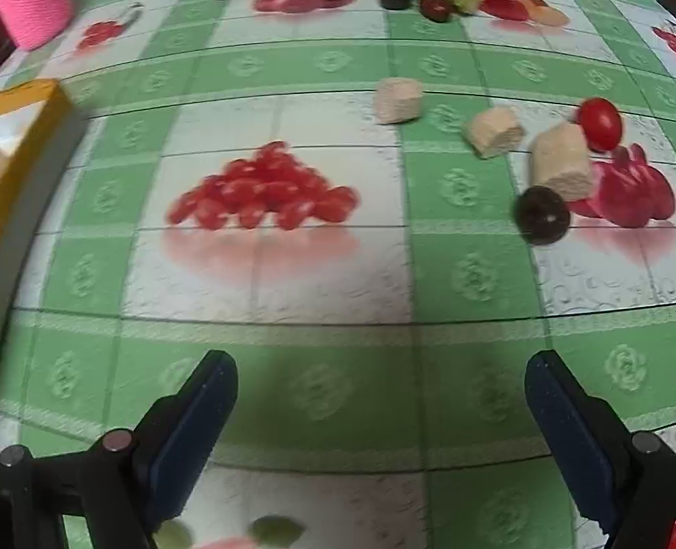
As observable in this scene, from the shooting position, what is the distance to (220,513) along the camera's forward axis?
0.136 metres

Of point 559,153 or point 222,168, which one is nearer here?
point 559,153

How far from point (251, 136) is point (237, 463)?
163mm

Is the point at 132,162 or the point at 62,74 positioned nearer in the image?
the point at 132,162

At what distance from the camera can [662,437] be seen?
13.1 cm

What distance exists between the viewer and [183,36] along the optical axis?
271mm

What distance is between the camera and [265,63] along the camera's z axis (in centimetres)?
24.4

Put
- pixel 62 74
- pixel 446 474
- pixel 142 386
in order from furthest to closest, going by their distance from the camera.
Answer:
pixel 62 74
pixel 142 386
pixel 446 474

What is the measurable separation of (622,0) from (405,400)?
1.520 feet

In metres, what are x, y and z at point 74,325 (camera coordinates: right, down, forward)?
(-0.130, 0.027, 0.173)

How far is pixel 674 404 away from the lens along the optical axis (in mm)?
136

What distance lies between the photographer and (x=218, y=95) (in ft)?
0.764

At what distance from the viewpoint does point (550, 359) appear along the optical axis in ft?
0.314

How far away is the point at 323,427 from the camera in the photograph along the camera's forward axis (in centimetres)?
15.0

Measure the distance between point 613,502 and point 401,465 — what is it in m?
0.095

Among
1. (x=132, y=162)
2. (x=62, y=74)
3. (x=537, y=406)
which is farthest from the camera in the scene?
(x=62, y=74)

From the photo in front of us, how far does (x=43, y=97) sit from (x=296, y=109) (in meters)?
0.176

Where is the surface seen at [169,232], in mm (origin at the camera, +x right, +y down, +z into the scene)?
(-83, -19, 191)

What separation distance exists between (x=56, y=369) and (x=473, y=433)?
0.189 metres

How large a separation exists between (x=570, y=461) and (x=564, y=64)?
0.275 meters

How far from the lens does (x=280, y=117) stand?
0.219 metres

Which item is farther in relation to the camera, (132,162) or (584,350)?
(132,162)

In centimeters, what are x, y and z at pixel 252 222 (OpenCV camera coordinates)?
(-4.0, -2.4, 19.0)
